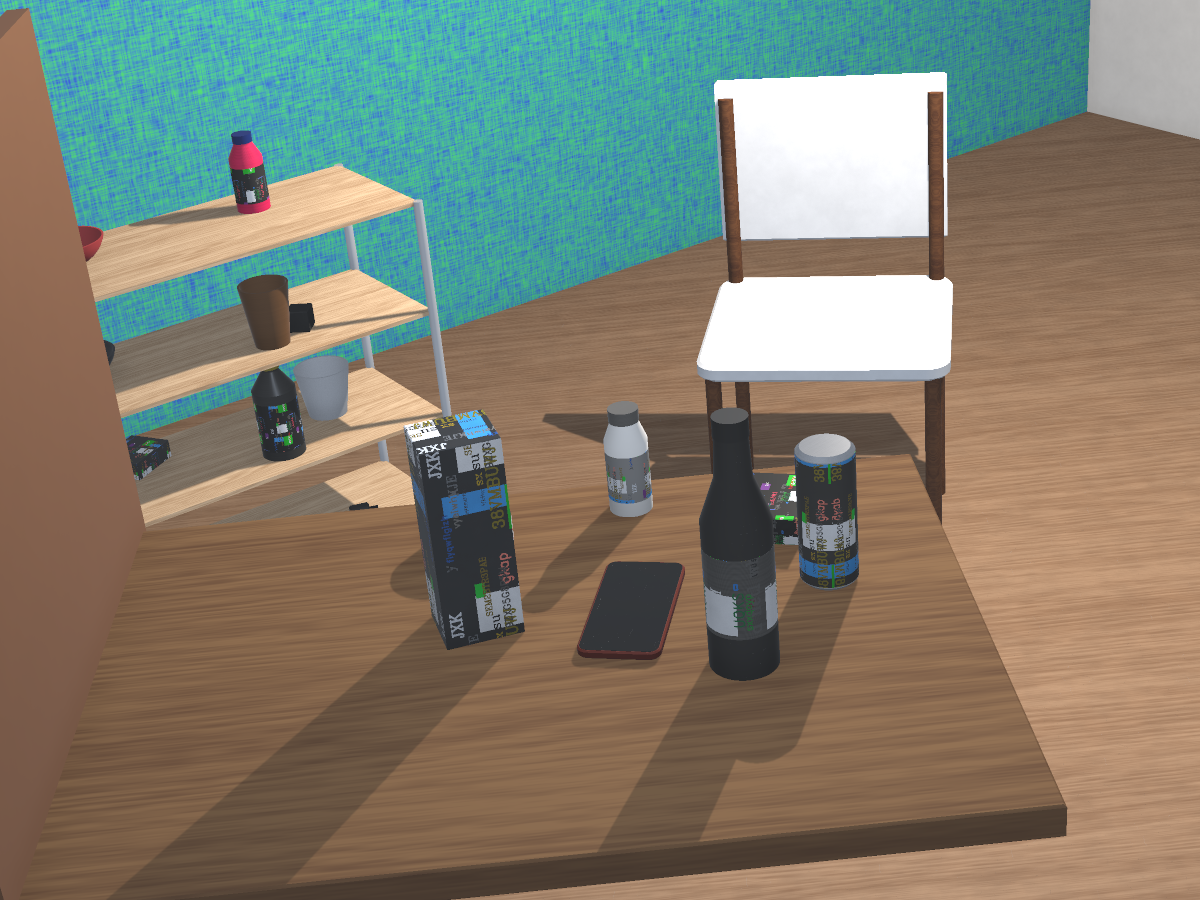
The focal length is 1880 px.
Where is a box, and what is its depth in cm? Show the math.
Location: (465, 528)
Edge pixels: (449, 416), (483, 641)
Size in the image = √((483 − 449)² + (641 − 416)²) = 228 px
True size ≈ 20.3 cm
Depth = focal length × true size / size in the image = 1880 × 20.3 / 228 = 167.4 cm
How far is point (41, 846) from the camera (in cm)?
144.8
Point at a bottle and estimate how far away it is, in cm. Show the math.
Location: (627, 461)
Edge pixels: (621, 401), (632, 516)
Size in the image = √((632 − 621)² + (516 − 401)²) = 116 px
True size ≈ 11.5 cm
Depth = focal length × true size / size in the image = 1880 × 11.5 / 116 = 186.4 cm
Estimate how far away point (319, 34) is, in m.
4.258
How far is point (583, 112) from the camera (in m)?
4.745
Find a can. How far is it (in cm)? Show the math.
Location: (827, 511)
Edge pixels: (824, 434), (829, 589)
Size in the image = √((829 − 824)² + (589 − 434)²) = 155 px
True size ≈ 14.0 cm
Depth = focal length × true size / size in the image = 1880 × 14.0 / 155 = 169.8 cm
